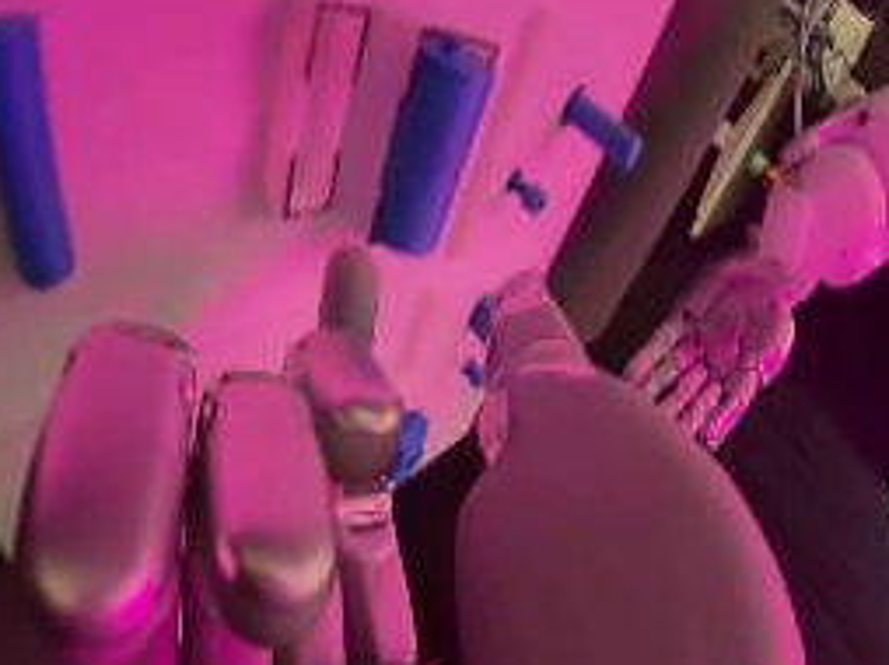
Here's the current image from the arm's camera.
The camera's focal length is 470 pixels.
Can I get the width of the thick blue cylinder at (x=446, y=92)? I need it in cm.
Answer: 2.5 centimetres
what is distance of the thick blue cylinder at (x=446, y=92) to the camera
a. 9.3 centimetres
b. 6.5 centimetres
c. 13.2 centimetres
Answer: c.
